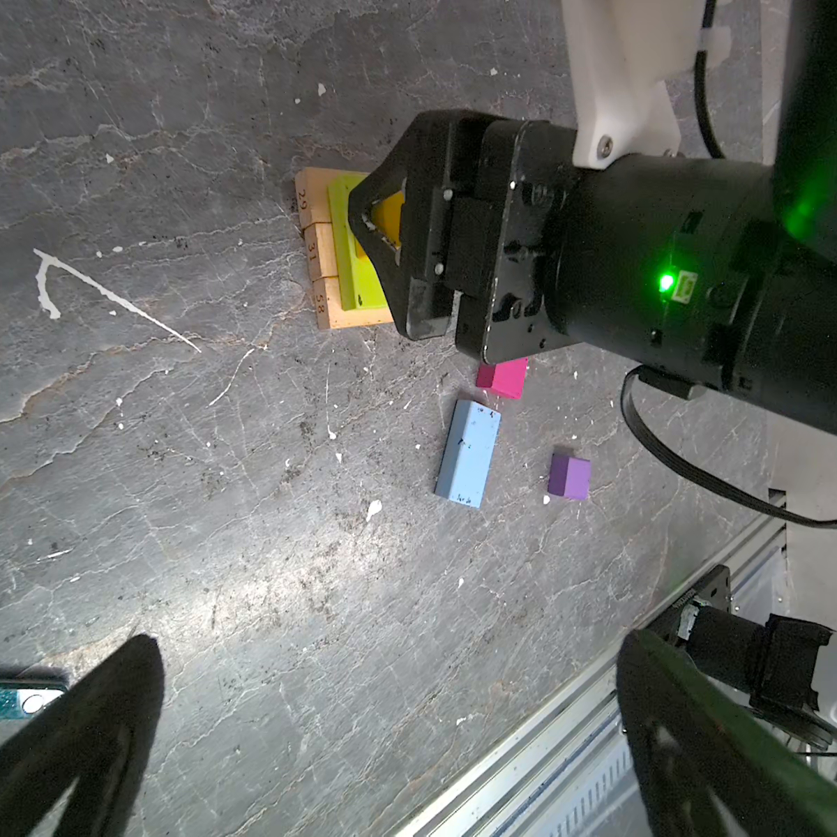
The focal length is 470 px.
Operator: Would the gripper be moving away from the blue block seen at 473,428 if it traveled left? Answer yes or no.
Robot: yes
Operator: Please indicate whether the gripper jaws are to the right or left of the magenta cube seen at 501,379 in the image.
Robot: left
